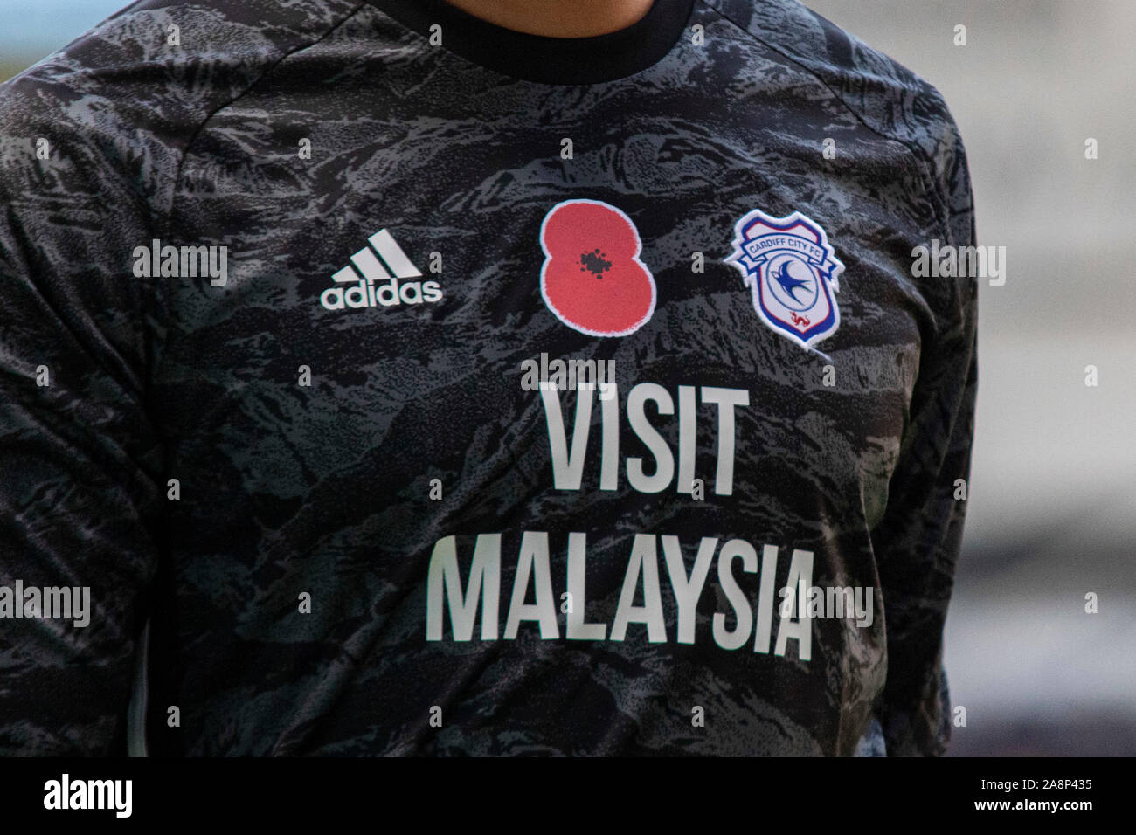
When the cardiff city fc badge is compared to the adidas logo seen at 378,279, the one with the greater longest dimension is the cardiff city fc badge.
